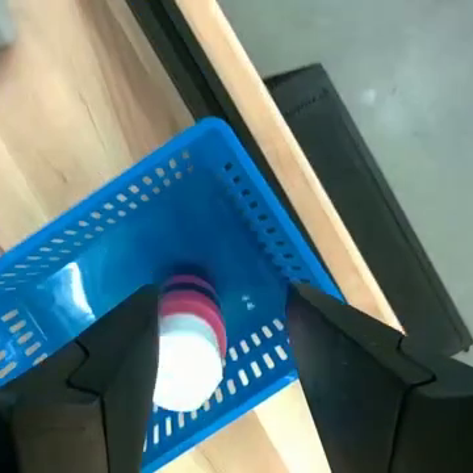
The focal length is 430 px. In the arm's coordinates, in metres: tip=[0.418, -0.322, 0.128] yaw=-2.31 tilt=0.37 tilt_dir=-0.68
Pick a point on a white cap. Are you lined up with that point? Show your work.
White cap: at (189, 373)
Going straight down, the gripper lands at: (216, 270)
Offset right in the picture ~ -0.012 m
Offset up in the picture ~ -0.026 m
Picture right, in the arm's axes = (cos(yaw), sin(yaw)) = (cos(-2.31), sin(-2.31)) = (-0.674, -0.739)
Picture up, in the arm's axes = (-sin(yaw), cos(yaw)) = (0.739, -0.674)
Move = offset right * picture right + offset up * picture up = -0.012 * (-0.674, -0.739) + (-0.026) * (0.739, -0.674) = (-0.011, 0.026) m
New position = tip + move = (0.418, -0.322) + (-0.011, 0.026) = (0.407, -0.296) m
Length of the move = sqrt((-0.011)**2 + 0.026**2) = 0.028 m
Lined up (within 0.02 m)? 0.028 >= 0.02, so no
